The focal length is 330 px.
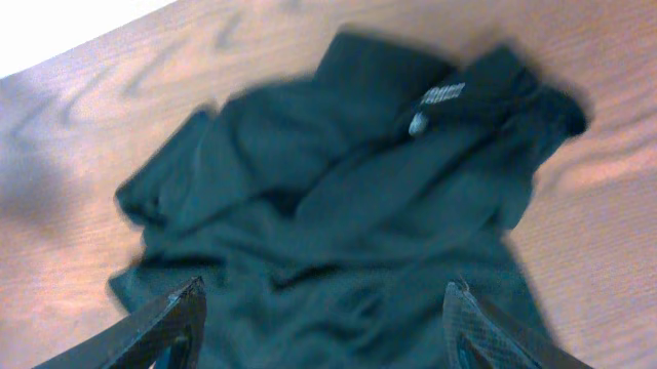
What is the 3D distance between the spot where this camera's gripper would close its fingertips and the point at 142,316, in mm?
47

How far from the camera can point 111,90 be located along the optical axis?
0.42 metres

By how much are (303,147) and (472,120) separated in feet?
0.51

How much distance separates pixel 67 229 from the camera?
0.41 meters

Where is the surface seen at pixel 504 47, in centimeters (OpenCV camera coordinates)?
(16.4, -12.4, 30.3)

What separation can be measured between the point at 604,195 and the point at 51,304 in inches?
23.08

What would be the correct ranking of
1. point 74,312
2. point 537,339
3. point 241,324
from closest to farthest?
point 537,339, point 241,324, point 74,312

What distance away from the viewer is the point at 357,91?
316 millimetres

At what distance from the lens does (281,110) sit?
332 millimetres

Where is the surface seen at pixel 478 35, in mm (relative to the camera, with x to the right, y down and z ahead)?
(146, -140, 314)

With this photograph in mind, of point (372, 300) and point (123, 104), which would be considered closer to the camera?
point (372, 300)

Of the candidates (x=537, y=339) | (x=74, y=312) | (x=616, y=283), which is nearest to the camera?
(x=537, y=339)

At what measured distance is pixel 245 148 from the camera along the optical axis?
1.091 feet

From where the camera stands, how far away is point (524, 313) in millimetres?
271

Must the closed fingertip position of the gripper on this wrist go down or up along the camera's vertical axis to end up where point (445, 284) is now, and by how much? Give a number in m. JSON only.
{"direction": "down", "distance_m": 0.054}

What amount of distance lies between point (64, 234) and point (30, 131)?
0.526ft

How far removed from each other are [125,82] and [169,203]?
17.6 centimetres

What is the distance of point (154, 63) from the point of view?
41.0 cm

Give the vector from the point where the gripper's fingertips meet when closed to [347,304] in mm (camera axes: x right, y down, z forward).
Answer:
(21, 78, 213)

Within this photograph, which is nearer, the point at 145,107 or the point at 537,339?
the point at 537,339

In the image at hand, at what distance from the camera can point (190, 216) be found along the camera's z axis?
358 millimetres

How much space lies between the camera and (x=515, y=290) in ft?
0.90

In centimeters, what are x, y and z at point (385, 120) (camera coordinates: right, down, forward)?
(5.5, -5.7, 30.6)

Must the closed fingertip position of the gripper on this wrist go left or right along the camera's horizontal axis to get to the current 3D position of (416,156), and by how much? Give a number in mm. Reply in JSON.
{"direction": "right", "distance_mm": 78}

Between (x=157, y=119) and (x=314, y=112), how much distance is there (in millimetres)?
203

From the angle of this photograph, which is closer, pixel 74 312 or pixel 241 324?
pixel 241 324

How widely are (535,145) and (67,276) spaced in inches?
20.40
